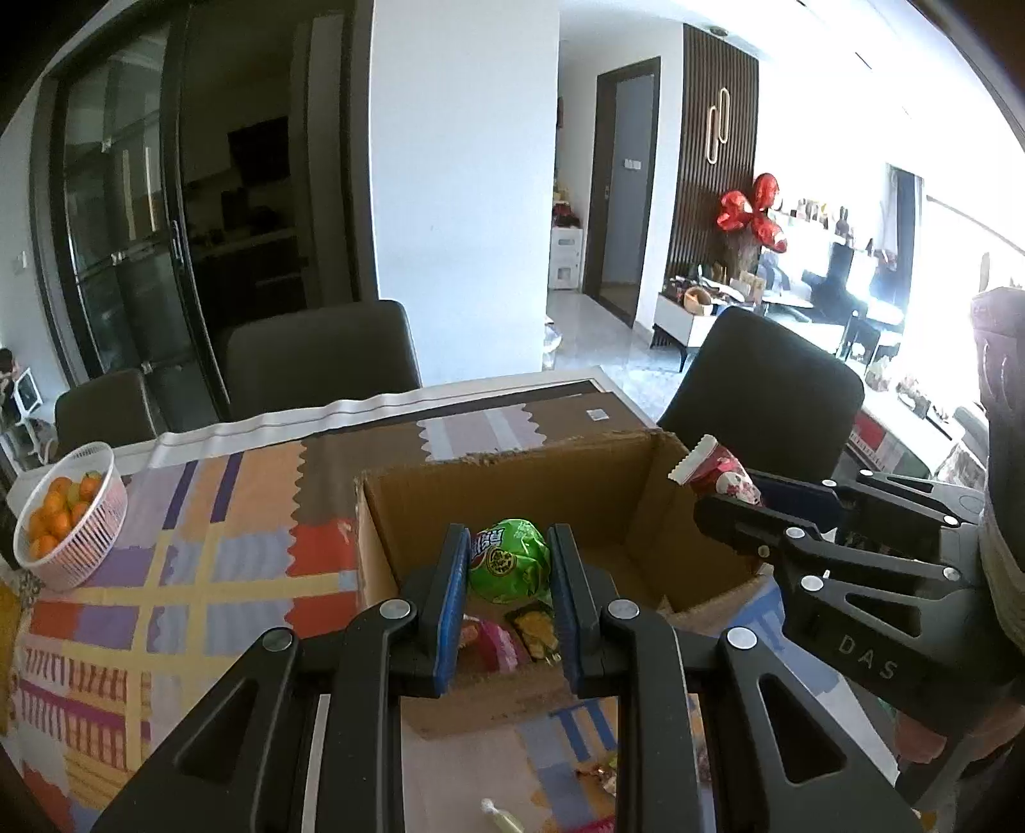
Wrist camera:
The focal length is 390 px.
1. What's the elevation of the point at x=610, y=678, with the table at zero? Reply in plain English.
Its height is 24.9 cm.
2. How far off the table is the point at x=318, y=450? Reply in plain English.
Its height is 0.0 cm.
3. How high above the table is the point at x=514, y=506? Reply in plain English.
Its height is 10.2 cm.
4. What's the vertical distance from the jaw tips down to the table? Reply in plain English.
The tips are 21.7 cm up.
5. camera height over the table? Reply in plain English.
It's 32.4 cm up.
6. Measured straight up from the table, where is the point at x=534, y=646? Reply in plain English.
It's 2.6 cm up.
